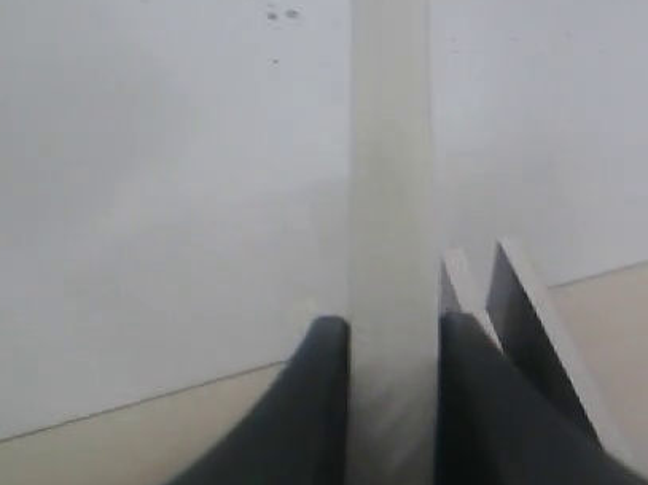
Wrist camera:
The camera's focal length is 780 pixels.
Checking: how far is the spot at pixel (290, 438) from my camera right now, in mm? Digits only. 81
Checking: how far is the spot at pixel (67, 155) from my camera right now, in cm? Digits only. 42.2
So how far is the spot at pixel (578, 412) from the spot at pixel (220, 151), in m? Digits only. 0.232
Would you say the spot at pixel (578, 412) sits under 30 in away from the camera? Yep.
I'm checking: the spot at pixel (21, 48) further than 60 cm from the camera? Nope.
